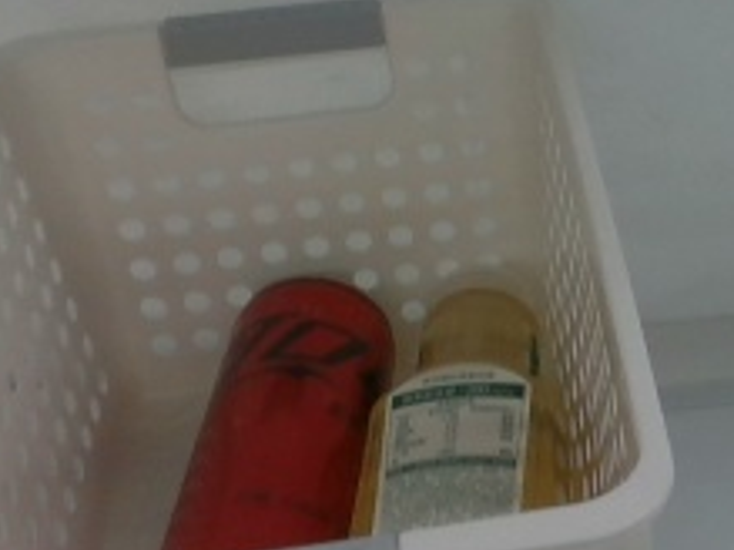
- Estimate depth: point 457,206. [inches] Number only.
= 20.7
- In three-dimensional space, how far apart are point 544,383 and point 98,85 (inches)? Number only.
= 6.9
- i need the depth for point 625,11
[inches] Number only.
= 20.1
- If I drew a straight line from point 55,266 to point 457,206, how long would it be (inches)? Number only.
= 5.3
